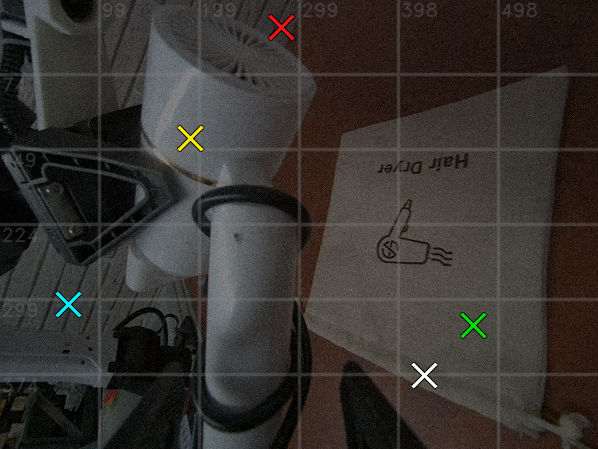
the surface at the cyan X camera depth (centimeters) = 64
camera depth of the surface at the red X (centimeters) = 65
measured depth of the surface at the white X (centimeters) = 25
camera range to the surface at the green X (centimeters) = 23
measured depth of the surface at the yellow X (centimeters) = 11
